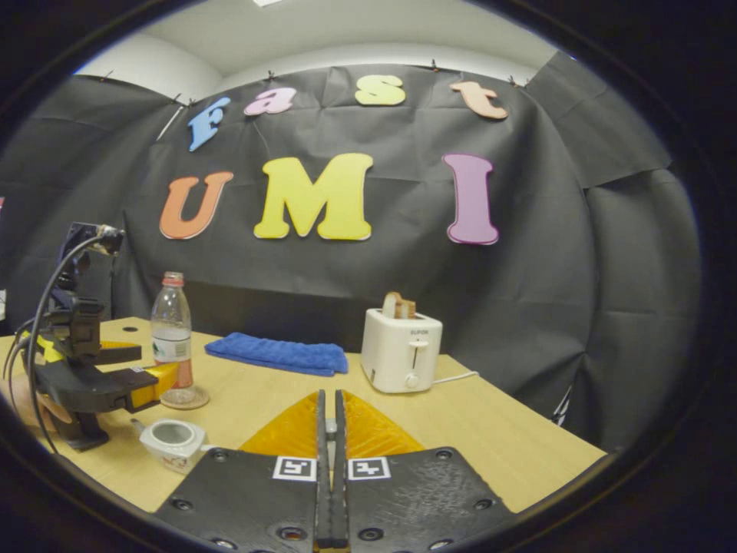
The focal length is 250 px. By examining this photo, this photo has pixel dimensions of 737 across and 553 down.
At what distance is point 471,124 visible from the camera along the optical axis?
659mm

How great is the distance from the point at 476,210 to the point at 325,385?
24.58 inches

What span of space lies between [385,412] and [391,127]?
0.929 metres

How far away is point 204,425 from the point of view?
0.230 metres

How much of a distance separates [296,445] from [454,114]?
3.376 feet

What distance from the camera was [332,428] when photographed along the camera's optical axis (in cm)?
9.2

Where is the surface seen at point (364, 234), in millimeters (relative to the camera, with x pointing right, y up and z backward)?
(-10, 134, -686)

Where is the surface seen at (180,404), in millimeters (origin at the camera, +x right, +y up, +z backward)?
(-289, -233, -253)

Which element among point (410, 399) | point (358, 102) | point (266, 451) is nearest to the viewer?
point (266, 451)

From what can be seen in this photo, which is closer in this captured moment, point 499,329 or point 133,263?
point 499,329

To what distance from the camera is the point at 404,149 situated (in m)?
0.699

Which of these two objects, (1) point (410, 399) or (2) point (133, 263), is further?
(2) point (133, 263)

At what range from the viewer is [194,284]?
27.61 inches

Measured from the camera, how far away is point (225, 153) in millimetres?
774

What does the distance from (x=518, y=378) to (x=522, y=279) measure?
0.329m

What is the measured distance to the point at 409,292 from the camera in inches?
26.43

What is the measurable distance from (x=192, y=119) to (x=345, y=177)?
108.3cm

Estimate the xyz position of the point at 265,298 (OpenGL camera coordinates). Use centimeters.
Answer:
(-31.0, -7.5, -69.2)

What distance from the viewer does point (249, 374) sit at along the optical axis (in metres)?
0.456

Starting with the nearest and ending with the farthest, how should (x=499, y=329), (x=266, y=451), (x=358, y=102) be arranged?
1. (x=266, y=451)
2. (x=499, y=329)
3. (x=358, y=102)

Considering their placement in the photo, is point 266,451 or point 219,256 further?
point 219,256

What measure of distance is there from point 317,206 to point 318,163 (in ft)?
0.605

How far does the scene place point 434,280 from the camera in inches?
26.04
